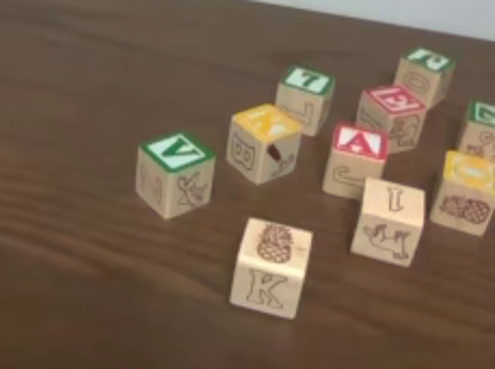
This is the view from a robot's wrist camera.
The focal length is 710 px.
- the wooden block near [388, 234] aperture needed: 0.028 m
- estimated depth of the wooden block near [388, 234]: 0.344 m
